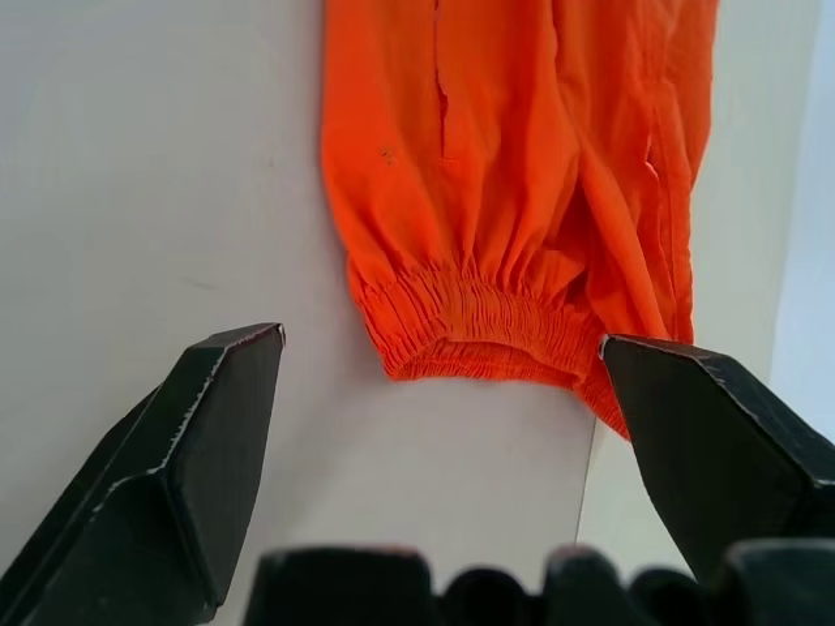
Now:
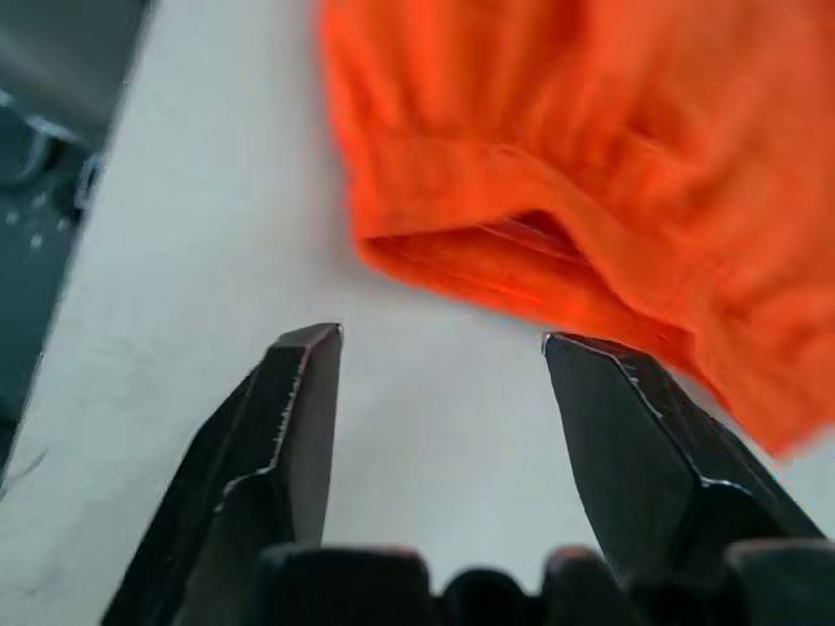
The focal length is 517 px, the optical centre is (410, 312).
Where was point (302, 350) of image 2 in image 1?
on the gripper
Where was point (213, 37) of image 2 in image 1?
out of view
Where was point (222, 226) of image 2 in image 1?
out of view
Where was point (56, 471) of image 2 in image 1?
out of view
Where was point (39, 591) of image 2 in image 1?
out of view
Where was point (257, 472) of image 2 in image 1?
on the gripper
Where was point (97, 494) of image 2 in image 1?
out of view
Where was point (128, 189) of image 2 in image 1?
out of view
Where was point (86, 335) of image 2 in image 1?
out of view
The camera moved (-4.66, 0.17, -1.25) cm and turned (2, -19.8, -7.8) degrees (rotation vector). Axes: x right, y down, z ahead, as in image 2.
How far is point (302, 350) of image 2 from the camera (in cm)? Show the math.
Same point in image 1: it moves with the camera, so can't triangulate
Depth: about 7.8 cm
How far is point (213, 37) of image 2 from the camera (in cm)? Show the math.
Same point in image 1: out of view, so can't triangulate
Depth: about 13.1 cm
